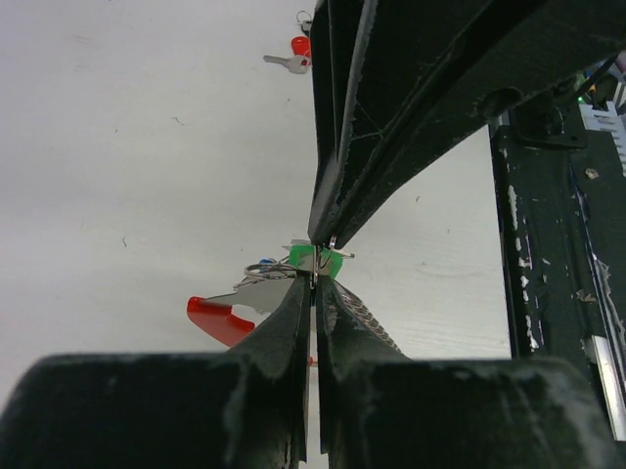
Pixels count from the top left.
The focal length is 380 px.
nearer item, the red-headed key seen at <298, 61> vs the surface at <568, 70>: the surface at <568, 70>
